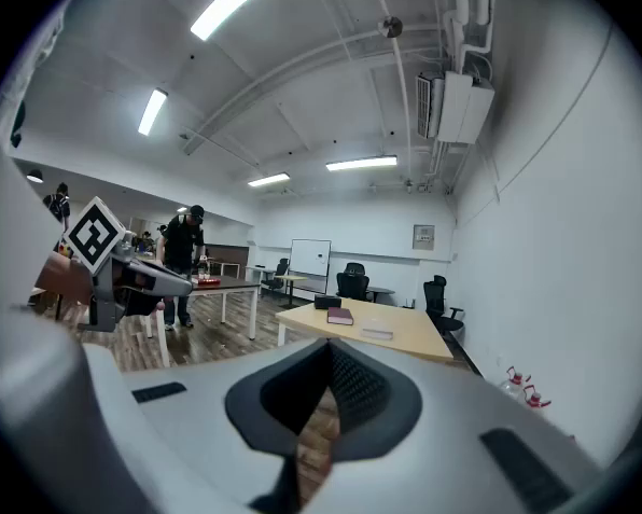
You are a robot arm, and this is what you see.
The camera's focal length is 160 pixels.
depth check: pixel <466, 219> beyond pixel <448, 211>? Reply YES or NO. NO
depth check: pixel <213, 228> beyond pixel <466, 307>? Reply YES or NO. YES
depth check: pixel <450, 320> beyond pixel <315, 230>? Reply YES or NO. NO
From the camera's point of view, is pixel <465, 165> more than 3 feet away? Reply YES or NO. YES
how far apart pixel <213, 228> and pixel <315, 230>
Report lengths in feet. 17.8 feet
